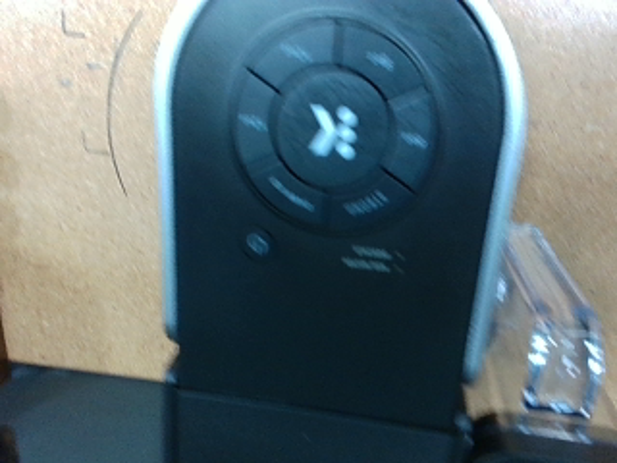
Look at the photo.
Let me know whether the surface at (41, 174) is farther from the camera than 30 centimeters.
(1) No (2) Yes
2

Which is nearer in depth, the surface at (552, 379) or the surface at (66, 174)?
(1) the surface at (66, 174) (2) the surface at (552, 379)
2

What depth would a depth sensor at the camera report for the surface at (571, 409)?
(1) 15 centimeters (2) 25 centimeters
2

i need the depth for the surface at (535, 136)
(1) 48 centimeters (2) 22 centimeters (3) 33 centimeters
1

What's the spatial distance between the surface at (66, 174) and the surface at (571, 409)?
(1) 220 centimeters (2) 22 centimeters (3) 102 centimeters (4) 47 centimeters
4

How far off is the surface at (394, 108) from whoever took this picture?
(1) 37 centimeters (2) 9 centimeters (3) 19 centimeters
3

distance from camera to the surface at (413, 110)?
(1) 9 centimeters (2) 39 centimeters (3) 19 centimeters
3

